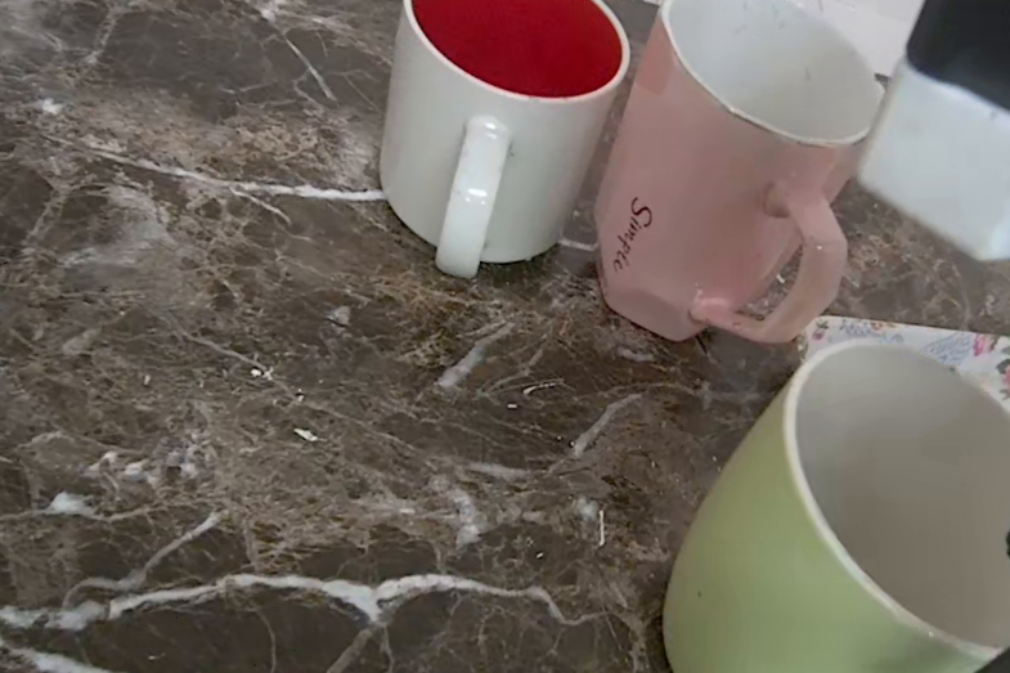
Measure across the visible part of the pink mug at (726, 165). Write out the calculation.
True size ≈ 7.7 cm
Endpoints: (616, 132), (836, 198)
Size in the image = √((836 − 616)² + (198 − 132)²) = 230 px
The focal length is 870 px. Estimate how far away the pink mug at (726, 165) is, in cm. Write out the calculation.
Distance from the camera = focal length × true size ÷ size in the image = 870 × 7.7 ÷ 230 = 29.1 cm
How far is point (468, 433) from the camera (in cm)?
30.3
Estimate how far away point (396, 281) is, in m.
0.33
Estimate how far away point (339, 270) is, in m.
0.33
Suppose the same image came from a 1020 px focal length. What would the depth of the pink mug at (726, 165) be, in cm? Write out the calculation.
Distance from the camera = focal length × true size ÷ size in the image = 1020 × 7.7 ÷ 230 = 34.1 cm
